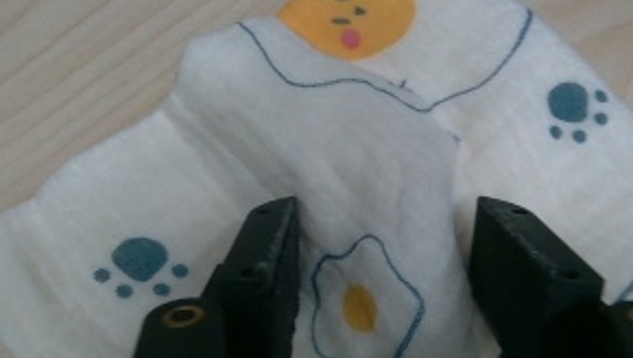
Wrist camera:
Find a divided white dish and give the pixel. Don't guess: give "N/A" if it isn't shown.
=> N/A
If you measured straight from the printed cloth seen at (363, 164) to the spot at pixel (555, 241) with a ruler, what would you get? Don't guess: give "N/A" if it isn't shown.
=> 3.7 cm
